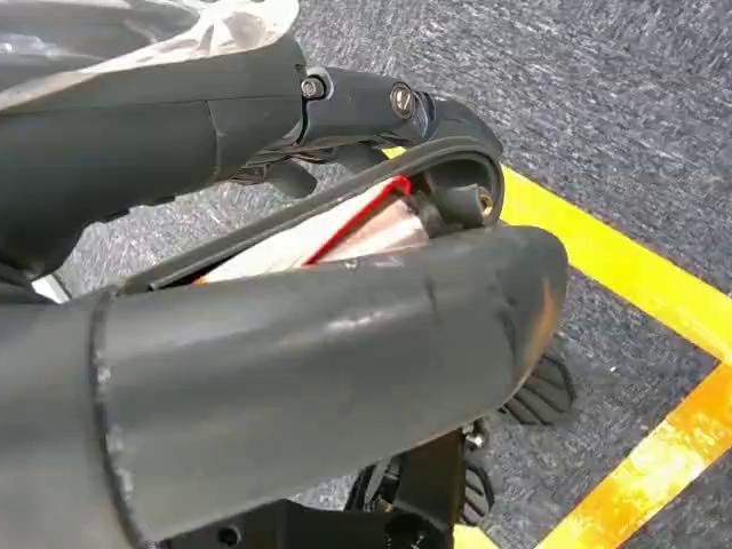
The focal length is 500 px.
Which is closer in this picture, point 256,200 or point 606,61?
point 606,61

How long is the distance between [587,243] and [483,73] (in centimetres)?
25.0

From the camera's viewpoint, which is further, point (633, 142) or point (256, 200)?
point (256, 200)

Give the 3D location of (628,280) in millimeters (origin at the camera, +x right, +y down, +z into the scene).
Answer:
(295, 7, 558)

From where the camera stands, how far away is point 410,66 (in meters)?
0.687

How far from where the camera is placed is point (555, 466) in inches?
24.30

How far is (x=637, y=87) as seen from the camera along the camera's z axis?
0.541 m

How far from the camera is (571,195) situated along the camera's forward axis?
585 mm

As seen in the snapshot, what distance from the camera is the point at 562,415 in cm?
60.6

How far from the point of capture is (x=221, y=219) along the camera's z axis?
920mm

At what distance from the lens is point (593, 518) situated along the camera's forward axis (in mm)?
596

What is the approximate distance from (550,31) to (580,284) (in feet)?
0.986

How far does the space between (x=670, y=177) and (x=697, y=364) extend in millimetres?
201

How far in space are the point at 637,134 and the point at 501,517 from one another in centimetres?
50.9

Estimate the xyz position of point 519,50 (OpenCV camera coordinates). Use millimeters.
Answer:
(188, -273, 606)

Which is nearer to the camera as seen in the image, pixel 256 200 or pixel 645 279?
pixel 645 279

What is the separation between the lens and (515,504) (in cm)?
65.2

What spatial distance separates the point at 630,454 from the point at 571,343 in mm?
141

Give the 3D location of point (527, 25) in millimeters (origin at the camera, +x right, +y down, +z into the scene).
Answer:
(195, -300, 599)

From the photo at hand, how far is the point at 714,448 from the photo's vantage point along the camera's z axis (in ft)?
1.714

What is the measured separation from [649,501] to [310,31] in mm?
784
